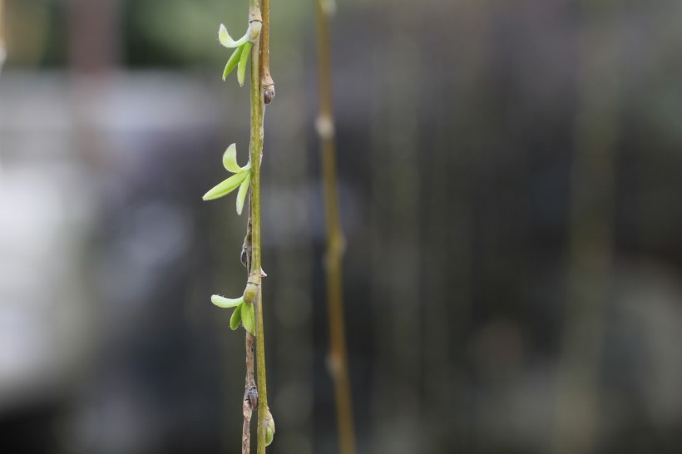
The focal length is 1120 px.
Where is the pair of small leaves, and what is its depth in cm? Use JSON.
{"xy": [233, 180], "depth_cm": 26.9}
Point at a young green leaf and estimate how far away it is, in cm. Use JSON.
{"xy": [225, 186], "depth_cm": 26.9}
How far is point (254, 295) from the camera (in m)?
0.26
